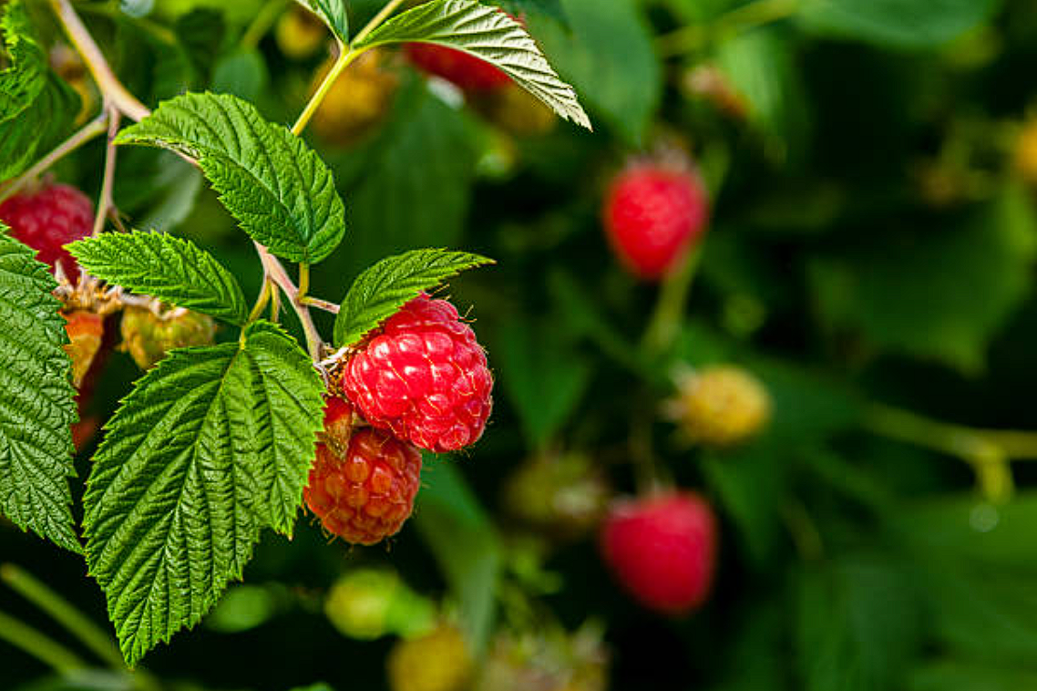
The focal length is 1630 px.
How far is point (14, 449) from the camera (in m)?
0.211
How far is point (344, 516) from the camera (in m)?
0.229
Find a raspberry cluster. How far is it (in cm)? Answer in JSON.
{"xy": [397, 418], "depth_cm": 22.3}
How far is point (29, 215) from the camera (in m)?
0.249
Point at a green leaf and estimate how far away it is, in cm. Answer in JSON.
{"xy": [200, 478], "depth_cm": 21.3}
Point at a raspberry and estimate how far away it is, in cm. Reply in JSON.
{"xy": [423, 376], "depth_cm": 21.8}
